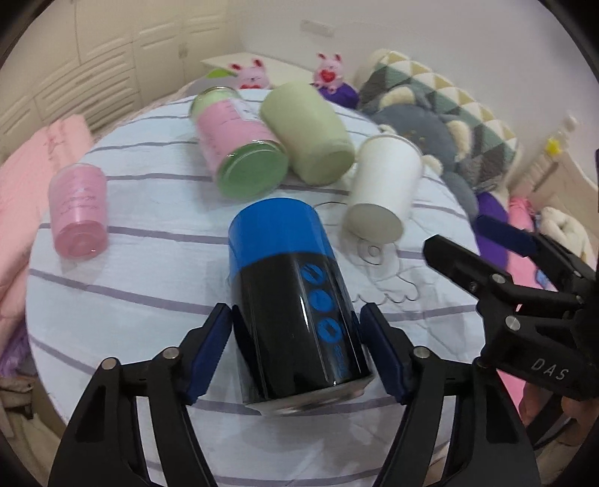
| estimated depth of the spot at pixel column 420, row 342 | 15.8 cm. |
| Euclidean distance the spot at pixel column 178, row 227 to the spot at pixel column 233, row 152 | 8.0 cm. |
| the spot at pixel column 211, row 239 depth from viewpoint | 18.0 cm. |
